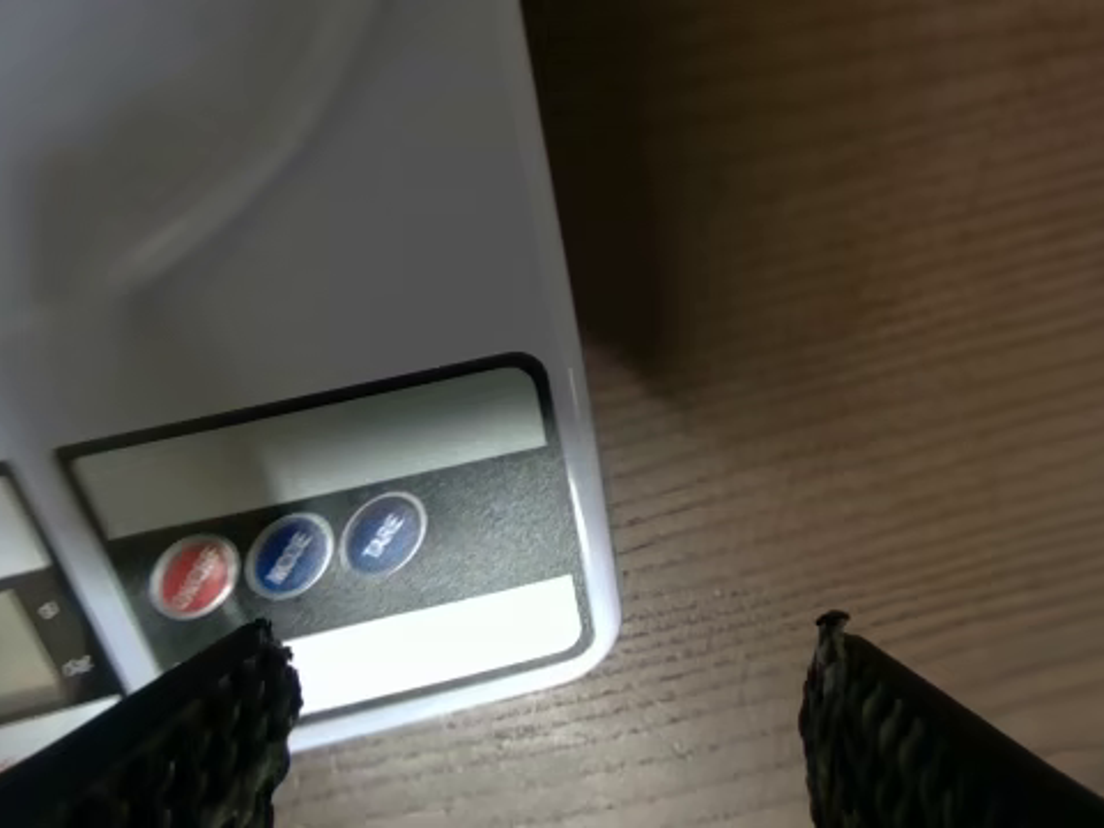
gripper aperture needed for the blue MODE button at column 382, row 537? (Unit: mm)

Roughly 15 millimeters.

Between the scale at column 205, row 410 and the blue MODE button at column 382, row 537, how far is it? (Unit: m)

approx 0.031 meters

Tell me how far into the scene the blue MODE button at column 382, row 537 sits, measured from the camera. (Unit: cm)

11.3 centimeters.

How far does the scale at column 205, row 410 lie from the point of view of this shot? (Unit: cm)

The depth is 10.1 centimeters.

